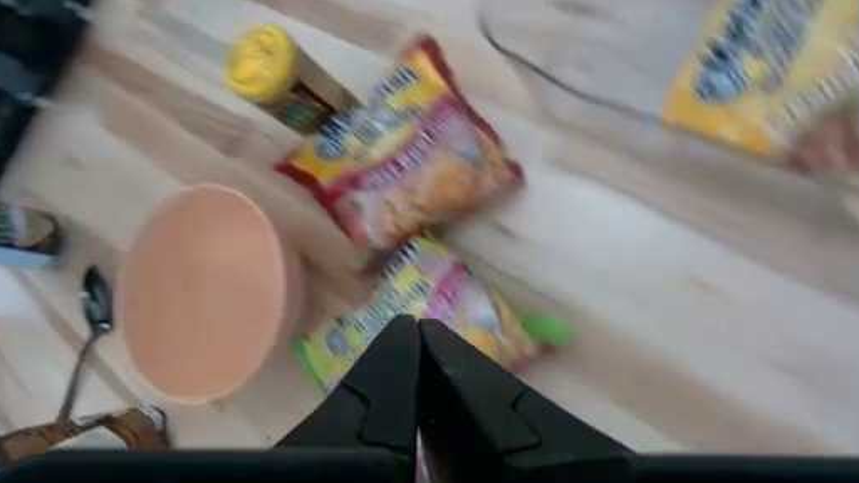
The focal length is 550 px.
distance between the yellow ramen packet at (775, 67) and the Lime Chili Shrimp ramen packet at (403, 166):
19.6 cm
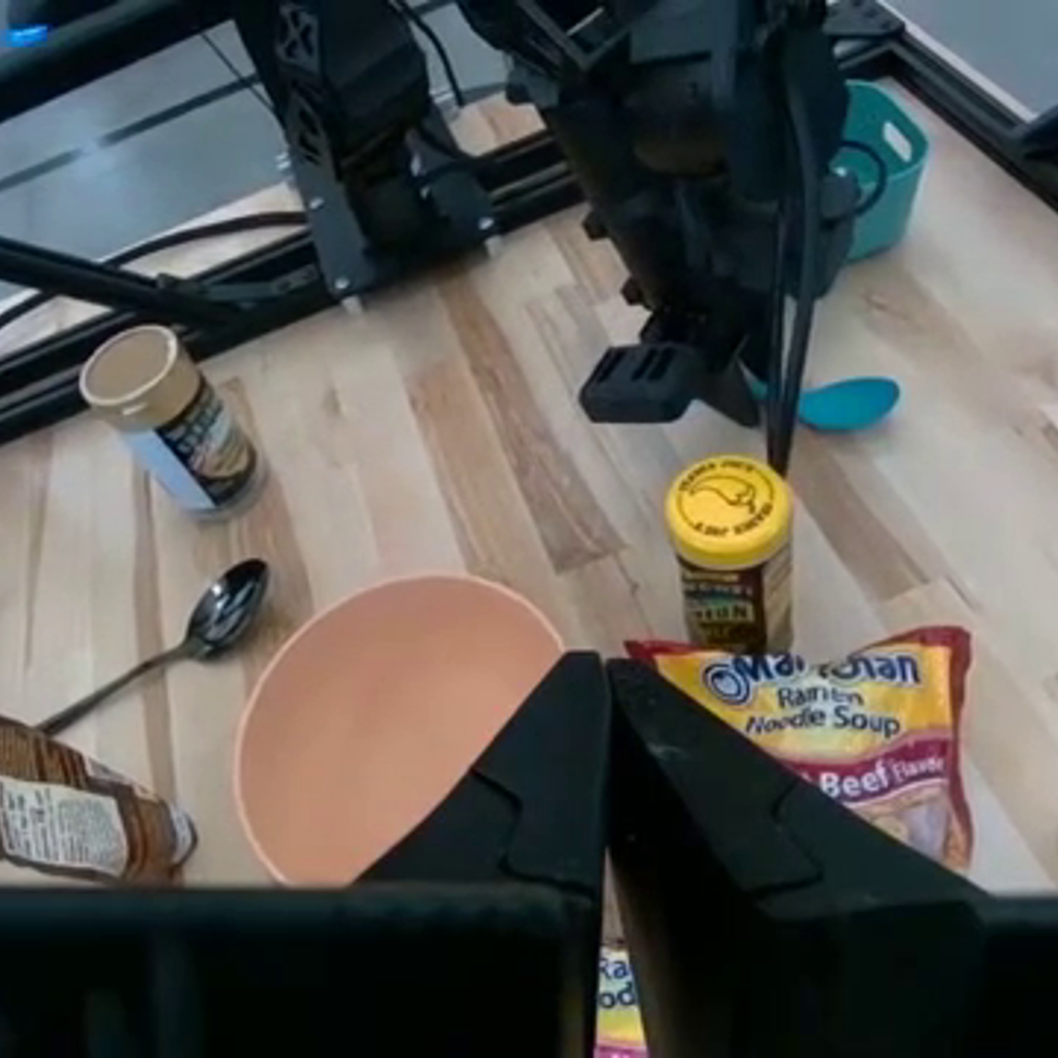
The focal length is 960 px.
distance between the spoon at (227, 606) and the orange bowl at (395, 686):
12.2 cm
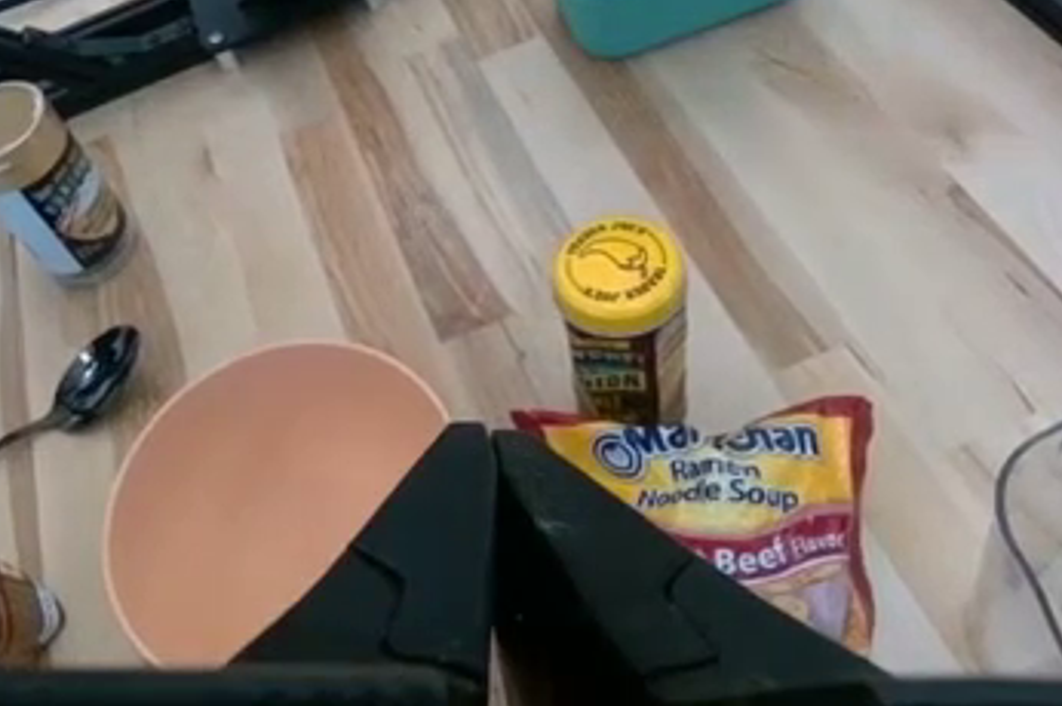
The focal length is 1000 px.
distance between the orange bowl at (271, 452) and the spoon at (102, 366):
12.1 cm
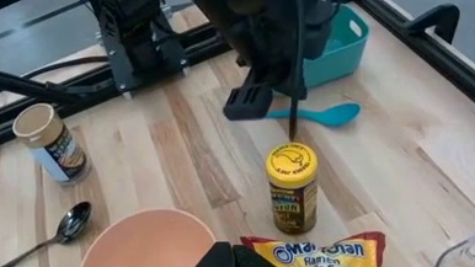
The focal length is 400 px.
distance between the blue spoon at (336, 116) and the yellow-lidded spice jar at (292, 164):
19.7 cm
